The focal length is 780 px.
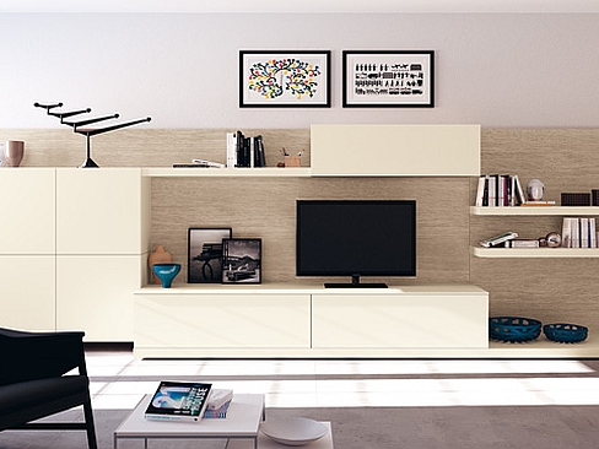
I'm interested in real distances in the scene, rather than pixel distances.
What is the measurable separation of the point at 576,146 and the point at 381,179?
4.98 feet

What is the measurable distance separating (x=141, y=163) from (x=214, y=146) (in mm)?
574

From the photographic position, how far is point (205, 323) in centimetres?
544

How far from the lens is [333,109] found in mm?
6013

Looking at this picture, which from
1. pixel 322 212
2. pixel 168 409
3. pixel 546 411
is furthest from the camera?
pixel 322 212

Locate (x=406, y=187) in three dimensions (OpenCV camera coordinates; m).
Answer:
(0.83, -0.29, 5.95)

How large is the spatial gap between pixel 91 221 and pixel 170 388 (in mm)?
2686

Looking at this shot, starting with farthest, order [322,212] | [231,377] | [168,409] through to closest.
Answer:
1. [322,212]
2. [231,377]
3. [168,409]

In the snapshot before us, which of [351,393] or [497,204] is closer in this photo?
[351,393]

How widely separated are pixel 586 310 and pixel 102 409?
3.74 meters

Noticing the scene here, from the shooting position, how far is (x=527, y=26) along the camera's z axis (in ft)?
19.6

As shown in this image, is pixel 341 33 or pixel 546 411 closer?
pixel 546 411

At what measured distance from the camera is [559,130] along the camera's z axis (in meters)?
5.92

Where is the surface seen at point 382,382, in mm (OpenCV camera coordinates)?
(509, 969, 4759)

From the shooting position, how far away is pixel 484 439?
3.61 metres

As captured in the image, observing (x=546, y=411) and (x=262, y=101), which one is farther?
(x=262, y=101)

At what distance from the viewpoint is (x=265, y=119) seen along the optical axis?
6000 millimetres

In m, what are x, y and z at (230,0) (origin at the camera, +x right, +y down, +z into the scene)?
(-0.50, -1.62, 5.62)

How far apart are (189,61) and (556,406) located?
3666 millimetres

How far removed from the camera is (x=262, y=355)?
544 centimetres

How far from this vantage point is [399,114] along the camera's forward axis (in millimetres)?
5997

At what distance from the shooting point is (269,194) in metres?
6.00

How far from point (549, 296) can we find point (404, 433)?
270cm
